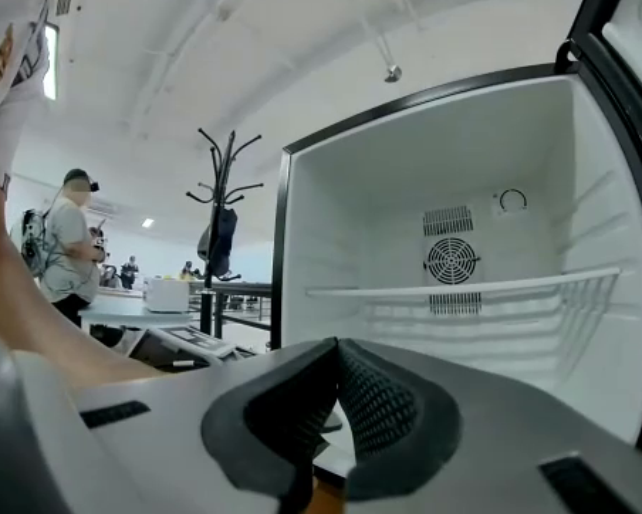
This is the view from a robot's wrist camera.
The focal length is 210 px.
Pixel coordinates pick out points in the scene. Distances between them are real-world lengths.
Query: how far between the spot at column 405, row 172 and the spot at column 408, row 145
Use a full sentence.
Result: A string stretched from the spot at column 405, row 172 to the spot at column 408, row 145 would measure 6.9 cm.
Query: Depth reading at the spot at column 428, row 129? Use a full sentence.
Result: The distance between the camera and the spot at column 428, row 129 comes out to 24.0 cm.
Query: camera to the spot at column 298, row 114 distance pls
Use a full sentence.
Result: In camera coordinates, the spot at column 298, row 114 has a depth of 345.7 cm.
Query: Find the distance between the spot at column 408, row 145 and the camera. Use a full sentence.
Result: The spot at column 408, row 145 lies at roughly 27.6 cm from the camera.
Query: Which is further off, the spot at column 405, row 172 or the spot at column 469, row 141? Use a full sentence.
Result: For the spot at column 405, row 172 versus the spot at column 469, row 141, the deeper object is the spot at column 405, row 172.
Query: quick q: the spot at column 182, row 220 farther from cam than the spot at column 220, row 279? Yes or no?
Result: yes
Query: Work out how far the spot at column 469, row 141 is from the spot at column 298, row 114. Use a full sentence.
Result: The vector from the spot at column 469, row 141 to the spot at column 298, row 114 has a length of 409.7 cm.
